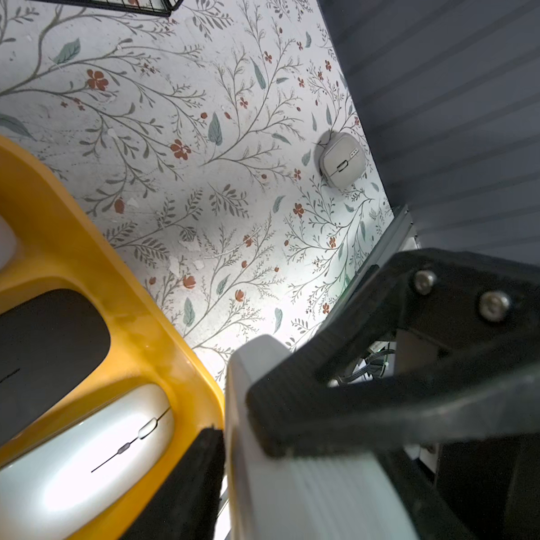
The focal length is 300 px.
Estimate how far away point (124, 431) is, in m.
0.199
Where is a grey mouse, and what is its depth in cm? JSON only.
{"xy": [343, 159], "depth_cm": 42.4}
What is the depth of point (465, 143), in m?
0.529
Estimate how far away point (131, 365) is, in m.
0.226
